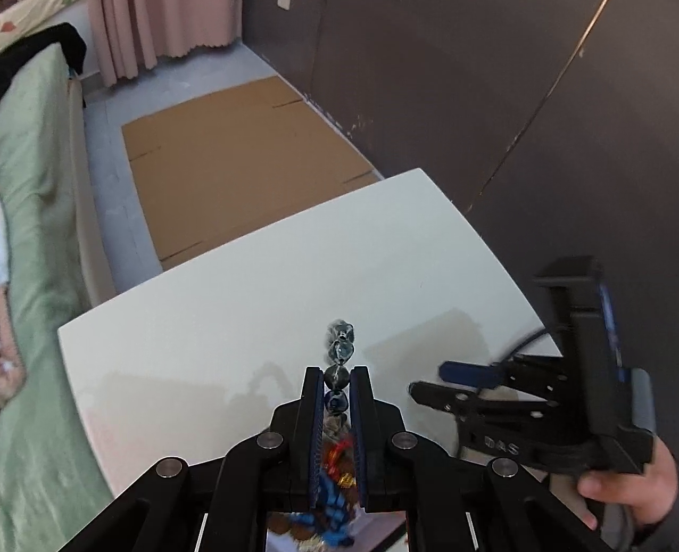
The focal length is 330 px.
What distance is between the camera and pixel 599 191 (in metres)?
0.448

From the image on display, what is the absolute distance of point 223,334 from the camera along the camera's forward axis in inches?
10.14

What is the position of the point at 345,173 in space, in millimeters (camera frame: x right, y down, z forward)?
(18, -316, 973)

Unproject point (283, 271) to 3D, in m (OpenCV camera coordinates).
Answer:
(-0.051, -0.004, 0.293)

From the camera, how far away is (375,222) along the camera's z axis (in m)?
0.335

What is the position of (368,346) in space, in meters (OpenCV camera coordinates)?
(0.025, 0.060, 0.274)

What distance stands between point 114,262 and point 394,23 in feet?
3.127

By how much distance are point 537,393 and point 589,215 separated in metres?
0.487

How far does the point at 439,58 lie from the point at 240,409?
0.774 meters

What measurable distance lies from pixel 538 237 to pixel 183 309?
68.1 cm

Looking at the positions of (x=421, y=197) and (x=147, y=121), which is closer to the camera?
(x=421, y=197)

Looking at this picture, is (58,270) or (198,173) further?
(198,173)

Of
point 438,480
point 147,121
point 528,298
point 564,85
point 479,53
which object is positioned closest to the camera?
point 438,480

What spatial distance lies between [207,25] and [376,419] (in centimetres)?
166.2

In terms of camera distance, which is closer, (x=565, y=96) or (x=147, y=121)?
(x=565, y=96)

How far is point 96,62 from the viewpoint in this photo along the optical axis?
0.888 metres

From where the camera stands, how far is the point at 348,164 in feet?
3.265

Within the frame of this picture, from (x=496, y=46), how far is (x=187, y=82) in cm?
121.5

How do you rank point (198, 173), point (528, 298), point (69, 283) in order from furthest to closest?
point (198, 173), point (528, 298), point (69, 283)

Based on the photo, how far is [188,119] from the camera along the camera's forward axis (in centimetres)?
100.2

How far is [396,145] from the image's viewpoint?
0.880 m

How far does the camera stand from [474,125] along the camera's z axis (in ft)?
2.077

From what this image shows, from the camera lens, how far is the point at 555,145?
489 mm
